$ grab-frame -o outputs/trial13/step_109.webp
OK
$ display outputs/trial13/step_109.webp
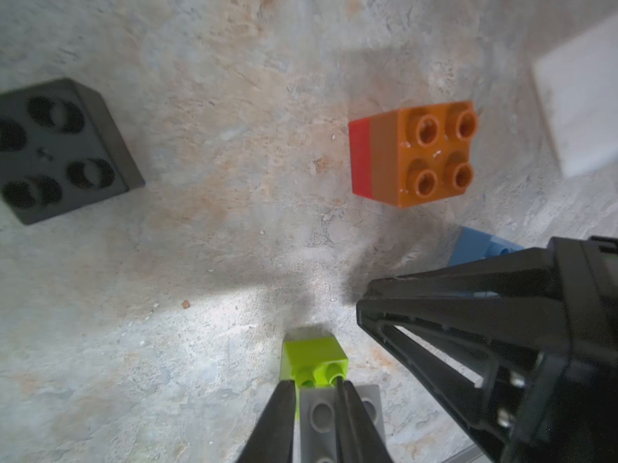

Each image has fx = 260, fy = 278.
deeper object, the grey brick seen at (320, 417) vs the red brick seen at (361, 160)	the red brick
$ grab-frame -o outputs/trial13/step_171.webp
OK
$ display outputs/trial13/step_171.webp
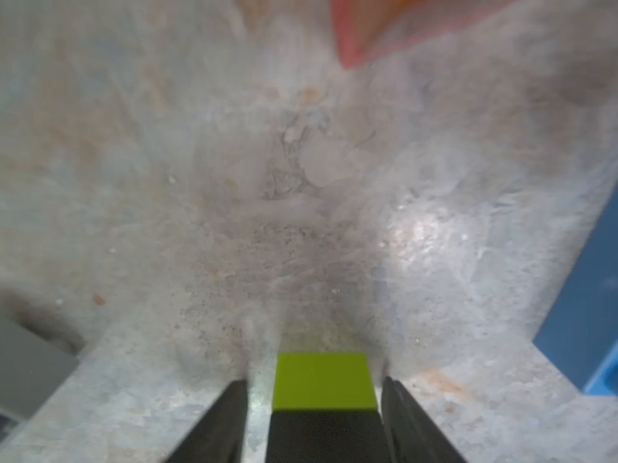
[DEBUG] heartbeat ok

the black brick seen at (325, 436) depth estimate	2.5 in
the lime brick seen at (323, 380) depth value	3.0 in
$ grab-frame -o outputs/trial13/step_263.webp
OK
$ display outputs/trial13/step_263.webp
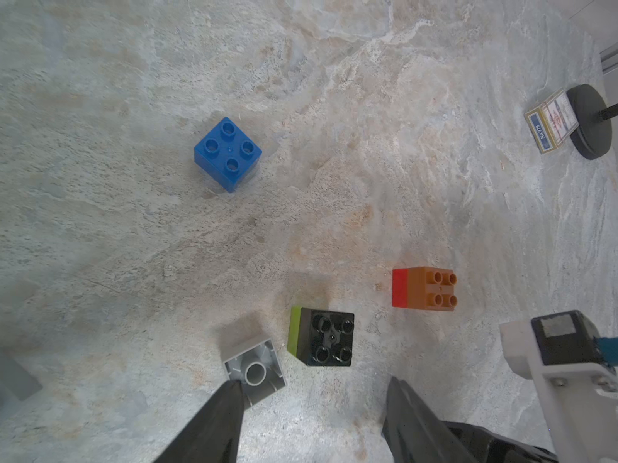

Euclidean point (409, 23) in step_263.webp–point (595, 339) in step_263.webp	12.3 in
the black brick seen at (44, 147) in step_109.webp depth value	3.0 in
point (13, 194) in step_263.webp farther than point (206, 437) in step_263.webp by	3.0 in
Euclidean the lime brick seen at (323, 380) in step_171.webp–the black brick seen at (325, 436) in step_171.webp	0.6 in
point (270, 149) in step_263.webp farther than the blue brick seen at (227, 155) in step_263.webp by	1.2 in
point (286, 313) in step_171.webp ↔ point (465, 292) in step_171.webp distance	2.2 in
